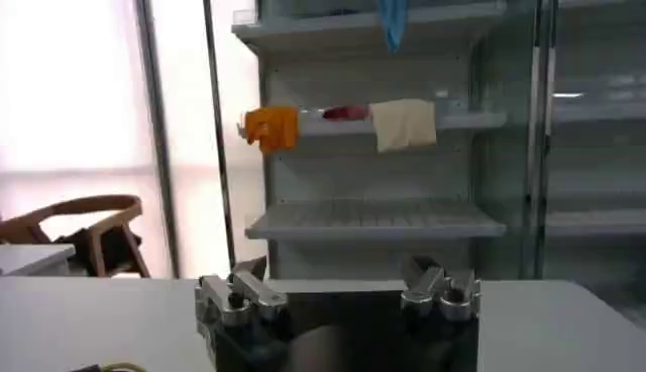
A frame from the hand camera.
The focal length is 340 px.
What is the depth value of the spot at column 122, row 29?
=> The spot at column 122, row 29 sits about 180.0 cm away.
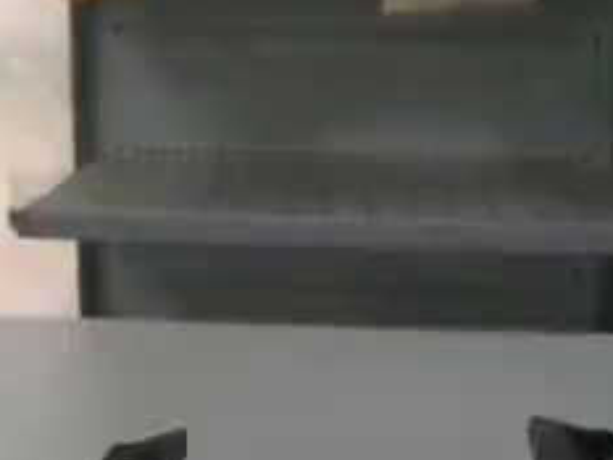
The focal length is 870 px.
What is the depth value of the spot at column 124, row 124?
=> The spot at column 124, row 124 sits about 152.9 cm away.
